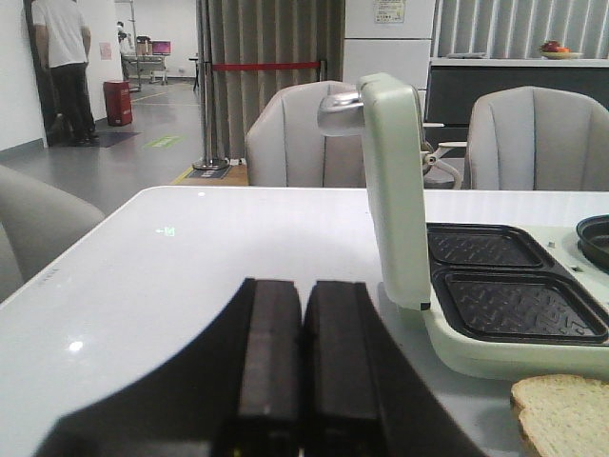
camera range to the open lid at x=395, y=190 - 317 millimeters.
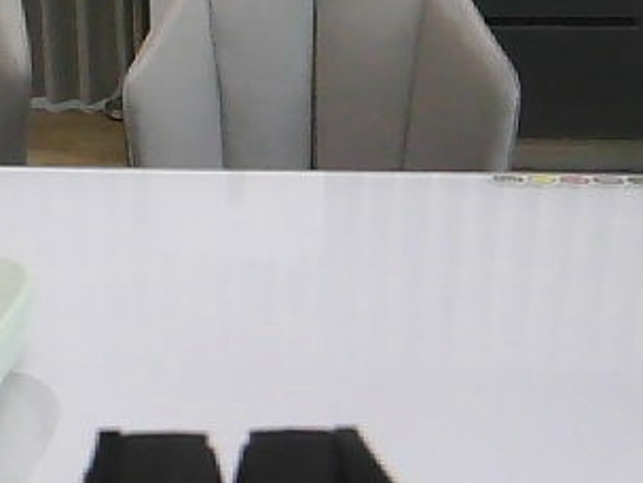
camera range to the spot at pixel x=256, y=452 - 110 millimeters.
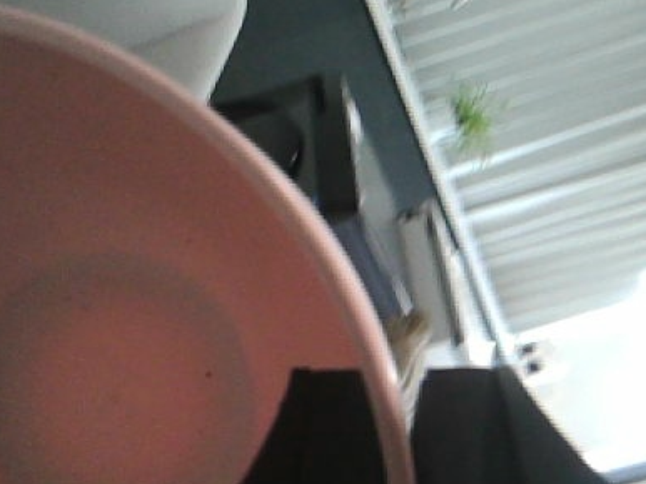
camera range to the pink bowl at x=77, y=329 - 172 millimeters.
